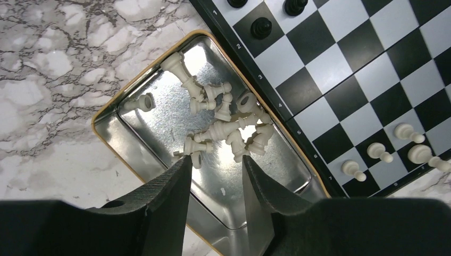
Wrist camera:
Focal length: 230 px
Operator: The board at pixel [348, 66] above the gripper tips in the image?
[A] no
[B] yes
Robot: B
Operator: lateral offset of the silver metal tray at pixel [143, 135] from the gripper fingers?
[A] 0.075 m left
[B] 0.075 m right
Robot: A
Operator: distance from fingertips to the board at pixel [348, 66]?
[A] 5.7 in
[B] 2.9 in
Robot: A
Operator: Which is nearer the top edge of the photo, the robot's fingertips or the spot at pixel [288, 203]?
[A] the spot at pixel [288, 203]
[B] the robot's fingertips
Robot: B
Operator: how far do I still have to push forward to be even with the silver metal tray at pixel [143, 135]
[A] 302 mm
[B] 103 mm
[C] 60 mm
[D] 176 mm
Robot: C
